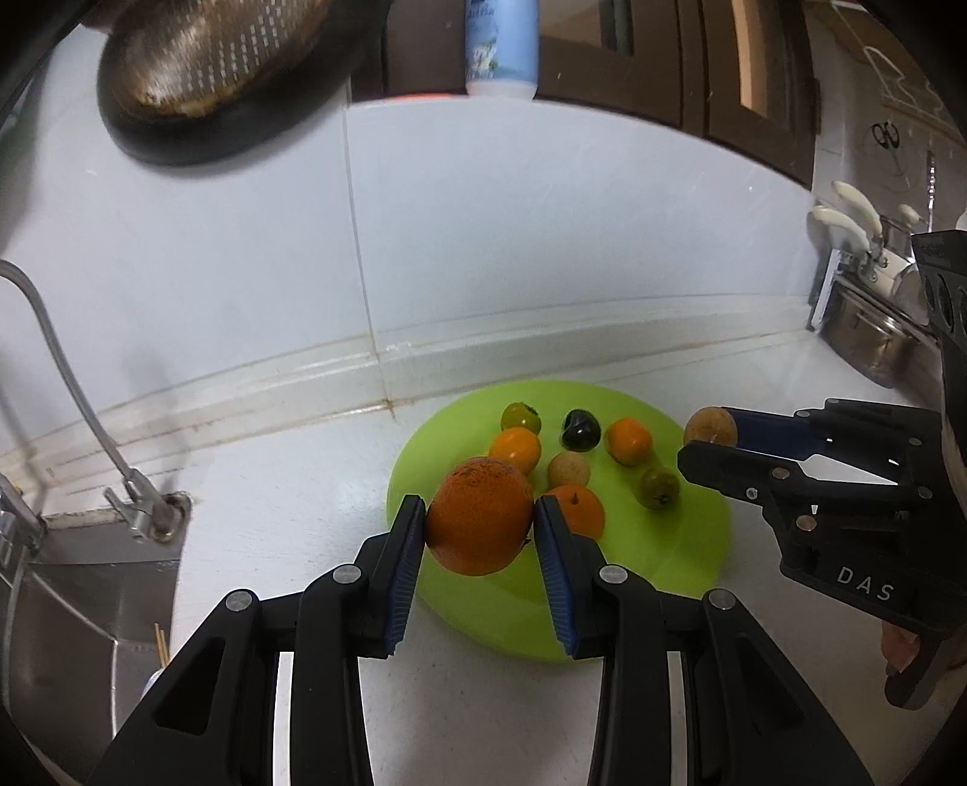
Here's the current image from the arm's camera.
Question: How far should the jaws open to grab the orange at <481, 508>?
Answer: 3.0 centimeters.

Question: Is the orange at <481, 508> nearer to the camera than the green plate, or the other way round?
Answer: The orange.

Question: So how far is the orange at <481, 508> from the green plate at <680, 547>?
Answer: 15.4 centimeters.

